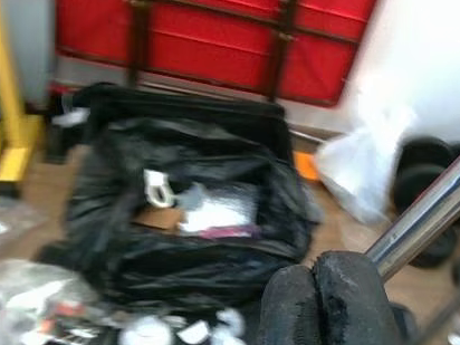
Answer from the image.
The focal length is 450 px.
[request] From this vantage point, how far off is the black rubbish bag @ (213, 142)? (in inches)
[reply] Roughly 38.6 inches
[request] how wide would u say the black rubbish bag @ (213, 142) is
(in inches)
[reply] Roughly 18.1 inches
